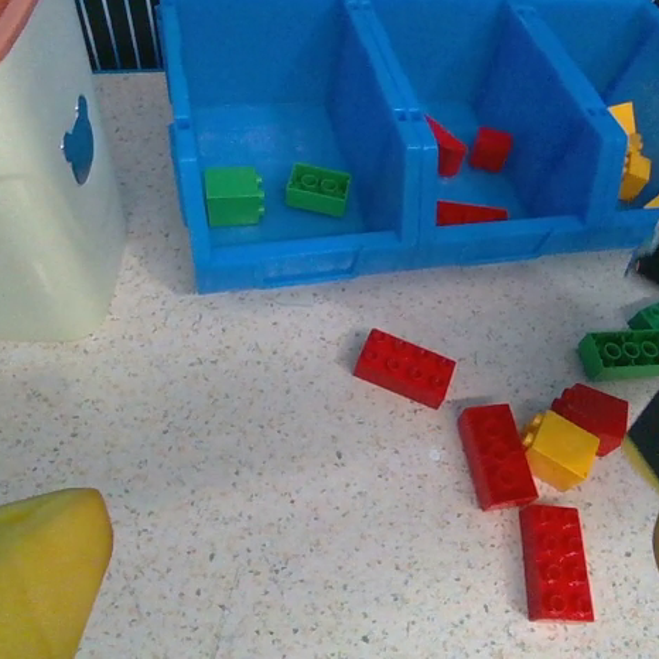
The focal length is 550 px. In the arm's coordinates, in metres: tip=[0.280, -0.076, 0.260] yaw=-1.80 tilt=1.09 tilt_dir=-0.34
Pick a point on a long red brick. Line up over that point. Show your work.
Long red brick: pixel (495, 457)
Spot straight below the gripper: (292, 639)
Error right in the image ≈ 0.118 m
Error up in the image ≈ 0.101 m
Image right, in the arm's axes = (cos(yaw), sin(yaw)) = (cos(-1.80), sin(-1.80)) = (-0.227, -0.974)
Image up, in the arm's axes = (-sin(yaw), cos(yaw)) = (0.974, -0.227)
Move = error right * image right + error up * image up = 0.118 * (-0.227, -0.974) + 0.101 * (0.974, -0.227) = (0.072, -0.138) m
Goal = tip + move = (0.280, -0.076) + (0.072, -0.138) = (0.352, -0.214) m
Distance to move = sqrt(0.072^2 + (-0.138)^2) = 0.156 m
Already lined up (within 0.02 m)? 0.156 >= 0.02, so no
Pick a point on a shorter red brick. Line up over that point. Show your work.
Shorter red brick: pixel (597, 412)
Spot straight below the gripper: (292, 639)
Error right in the image ≈ 0.191 m
Error up in the image ≈ 0.134 m
Image right, in the arm's axes = (cos(yaw), sin(yaw)) = (cos(-1.80), sin(-1.80)) = (-0.227, -0.974)
Image up, in the arm's axes = (-sin(yaw), cos(yaw)) = (0.974, -0.227)
Move = error right * image right + error up * image up = 0.191 * (-0.227, -0.974) + 0.134 * (0.974, -0.227) = (0.087, -0.216) m
Goal = tip + move = (0.280, -0.076) + (0.087, -0.216) = (0.367, -0.292) m
Distance to move = sqrt(0.087^2 + (-0.216)^2) = 0.233 m
Already lined up (within 0.02 m)? 0.233 >= 0.02, so no
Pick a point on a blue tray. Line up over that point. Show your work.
Blue tray: pixel (303, 260)
Spot straight below the gripper: (292, 639)
Error right in the image ≈ -0.016 m
Error up in the image ≈ 0.216 m
Image right, in the arm's axes = (cos(yaw), sin(yaw)) = (cos(-1.80), sin(-1.80)) = (-0.227, -0.974)
Image up, in the arm's axes = (-sin(yaw), cos(yaw)) = (0.974, -0.227)
Move = error right * image right + error up * image up = -0.016 * (-0.227, -0.974) + 0.216 * (0.974, -0.227) = (0.214, -0.033) m
Goal = tip + move = (0.280, -0.076) + (0.214, -0.033) = (0.494, -0.109) m
Distance to move = sqrt(0.214^2 + (-0.033)^2) = 0.217 m
Already lined up (within 0.02 m)? 0.217 >= 0.02, so no
